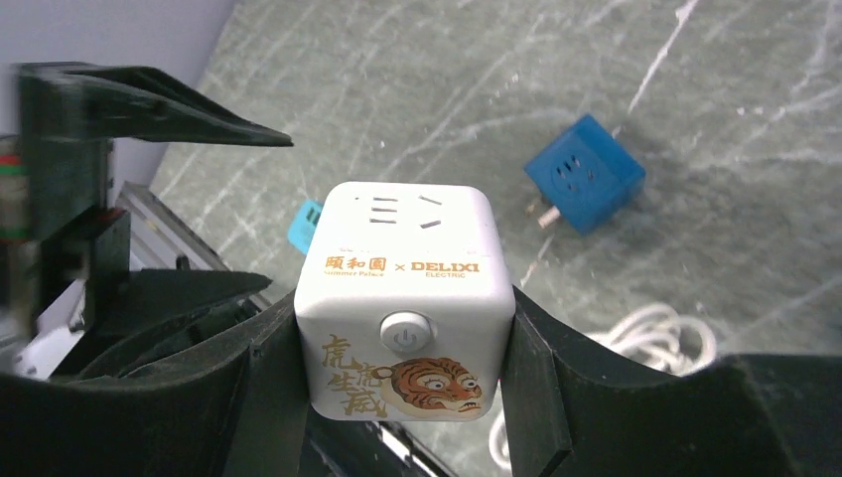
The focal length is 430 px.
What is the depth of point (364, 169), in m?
0.443
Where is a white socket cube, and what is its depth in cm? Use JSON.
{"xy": [402, 278], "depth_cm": 10.7}
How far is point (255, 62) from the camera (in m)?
0.530
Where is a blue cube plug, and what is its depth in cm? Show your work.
Pixel: (583, 172)
Edge pixels: (556, 140), (616, 207)
Apparent size = sqrt((616 - 556)^2 + (207 - 140)^2) = 90 px
Physical size: about 6.2 cm
Distance from the camera = focal length * physical size / apparent size = 430 * 6.2 / 90 = 29.6 cm
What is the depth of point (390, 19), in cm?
45.1
